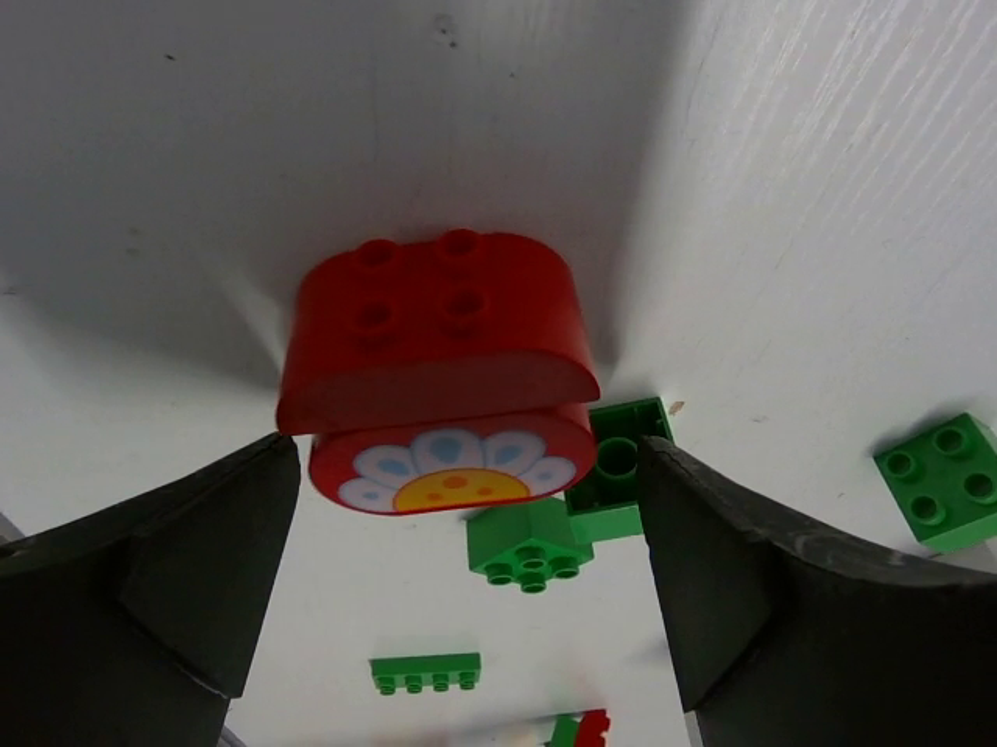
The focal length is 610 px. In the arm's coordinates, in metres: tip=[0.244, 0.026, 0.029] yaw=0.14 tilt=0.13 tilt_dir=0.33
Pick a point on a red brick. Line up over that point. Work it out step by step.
Red brick: pixel (436, 335)
Where the gripper would land: (464, 447)
Gap right in the image ≈ -0.004 m
Gap up in the image ≈ 0.048 m
Image right, in the arm's axes = (cos(yaw), sin(yaw)) = (cos(0.14), sin(0.14)) = (0.990, 0.140)
Image up, in the arm's axes = (-sin(yaw), cos(yaw)) = (-0.140, 0.990)
Move = gap right × image right + gap up × image up = -0.004 × (0.990, 0.140) + 0.048 × (-0.140, 0.990) = (-0.011, 0.047) m
Target = tip + move = (0.244, 0.026) + (-0.011, 0.047) = (0.233, 0.073) m
Length of the move = √((-0.011)² + 0.047²) = 0.048 m
Lined up to begin with (within 0.02 m)? 0.048 ≥ 0.02, so no
